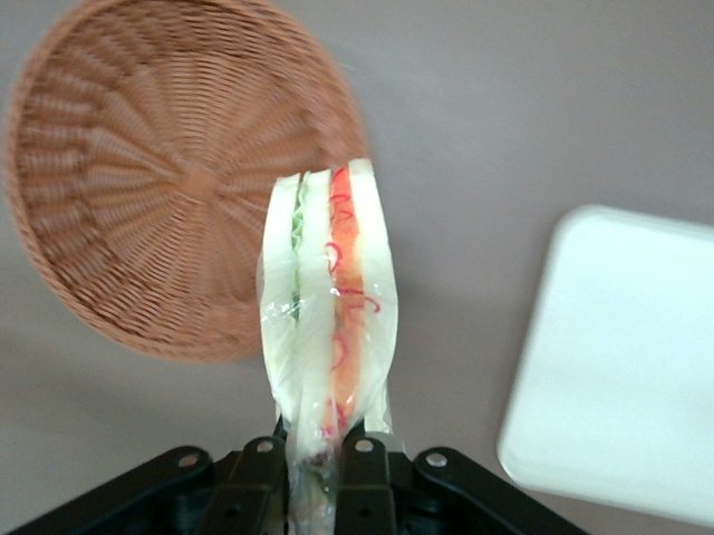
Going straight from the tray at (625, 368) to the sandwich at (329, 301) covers 36.9 cm.
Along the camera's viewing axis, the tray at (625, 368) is 39.4 cm out.
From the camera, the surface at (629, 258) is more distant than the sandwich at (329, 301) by 24.0 cm.
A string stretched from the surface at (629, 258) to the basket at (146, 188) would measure 42.7 cm.
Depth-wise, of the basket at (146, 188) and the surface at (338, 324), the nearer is the surface at (338, 324).
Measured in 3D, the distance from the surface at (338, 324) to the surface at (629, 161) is 34.9 cm.
